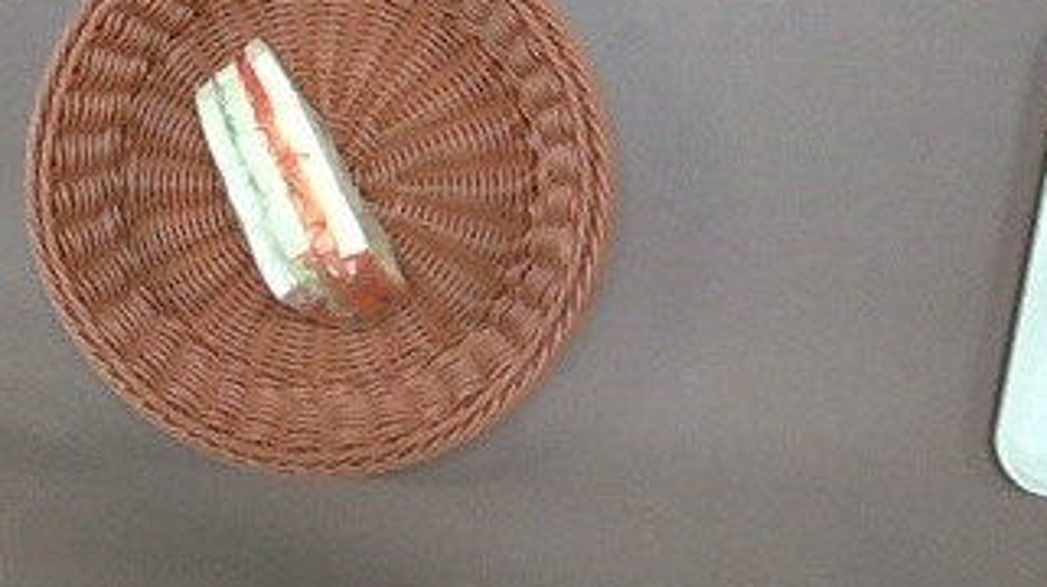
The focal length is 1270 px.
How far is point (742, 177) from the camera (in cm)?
67.7
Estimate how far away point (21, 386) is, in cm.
70.4
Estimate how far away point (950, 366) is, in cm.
68.8
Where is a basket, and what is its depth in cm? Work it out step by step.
Position in the image: (448, 79)
Edges: (27, 180), (611, 180)
Size in the image = 611 - 27 = 584 px
Actual size: about 29.1 cm
Distance from the camera = focal length * actual size / size in the image = 1270 * 29.1 / 584 = 63.3 cm
